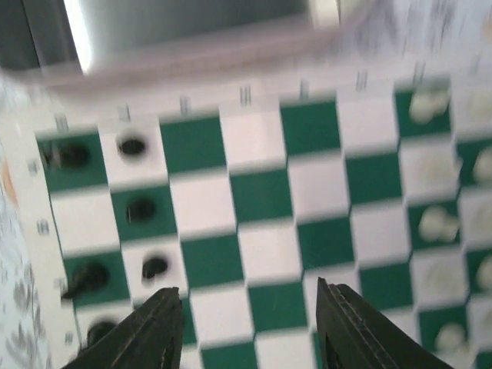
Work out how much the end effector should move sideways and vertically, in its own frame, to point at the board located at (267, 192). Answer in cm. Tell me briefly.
Move the gripper 0.6 centimetres right and 2.1 centimetres down.
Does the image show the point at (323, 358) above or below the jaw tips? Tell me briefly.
The point at (323, 358) appears below the jaw tips in the image.
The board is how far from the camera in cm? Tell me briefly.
From the lens, the board is about 20.8 centimetres away.
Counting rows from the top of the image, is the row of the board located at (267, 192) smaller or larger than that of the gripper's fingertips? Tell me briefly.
The row number is smaller for the board located at (267, 192).
